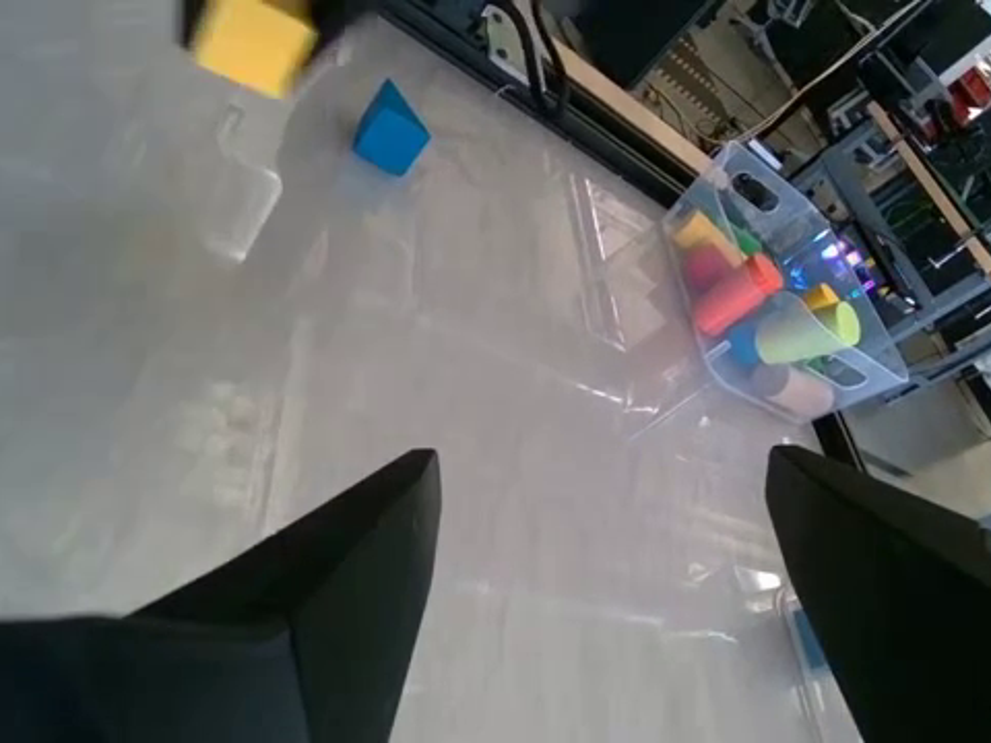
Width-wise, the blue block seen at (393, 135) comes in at 3.1 centimetres.
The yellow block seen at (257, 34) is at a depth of 22.9 centimetres.
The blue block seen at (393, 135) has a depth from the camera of 33.4 centimetres.
